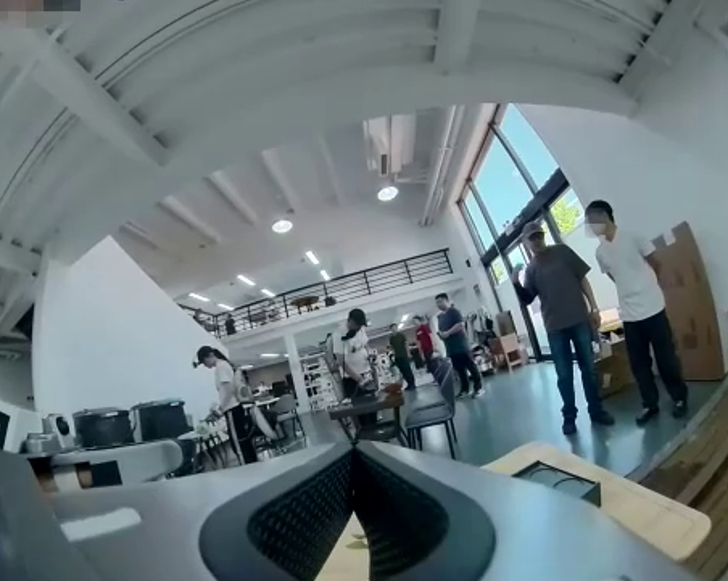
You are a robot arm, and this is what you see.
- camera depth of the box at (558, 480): 0.4 m
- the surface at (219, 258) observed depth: 6.9 m
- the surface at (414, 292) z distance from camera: 6.2 m
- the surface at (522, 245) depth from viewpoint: 4.0 m
